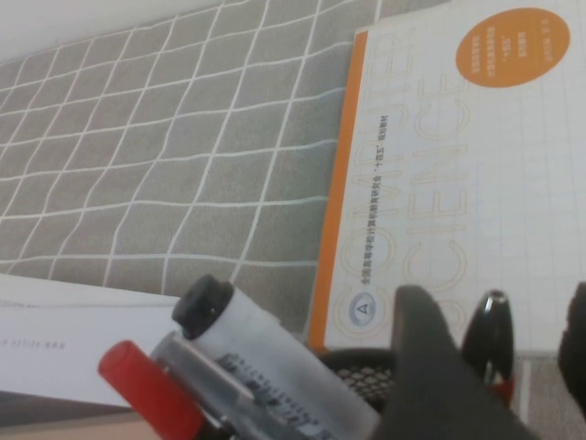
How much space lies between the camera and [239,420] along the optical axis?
4.88 inches

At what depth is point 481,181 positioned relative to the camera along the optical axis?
9.61 inches

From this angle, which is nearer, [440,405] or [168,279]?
[440,405]

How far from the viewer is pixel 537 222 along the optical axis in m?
0.22

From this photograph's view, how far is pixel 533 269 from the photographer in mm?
213

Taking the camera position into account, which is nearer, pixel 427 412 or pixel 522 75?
pixel 427 412

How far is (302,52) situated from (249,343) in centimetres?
29.4

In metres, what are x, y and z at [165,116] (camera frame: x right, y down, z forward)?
(-0.089, -0.081, 0.411)

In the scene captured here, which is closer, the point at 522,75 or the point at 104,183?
the point at 522,75

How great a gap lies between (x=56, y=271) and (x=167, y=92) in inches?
6.25

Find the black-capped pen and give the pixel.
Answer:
(493,335)

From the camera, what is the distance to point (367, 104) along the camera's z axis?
303 millimetres

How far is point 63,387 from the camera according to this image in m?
0.27

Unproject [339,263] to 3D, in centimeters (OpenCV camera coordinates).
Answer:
(2.4, 1.7, 25.2)

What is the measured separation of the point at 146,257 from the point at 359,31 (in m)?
0.19

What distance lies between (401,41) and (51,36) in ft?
1.30

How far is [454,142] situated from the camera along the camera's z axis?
262 mm

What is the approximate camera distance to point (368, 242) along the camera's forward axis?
252 millimetres
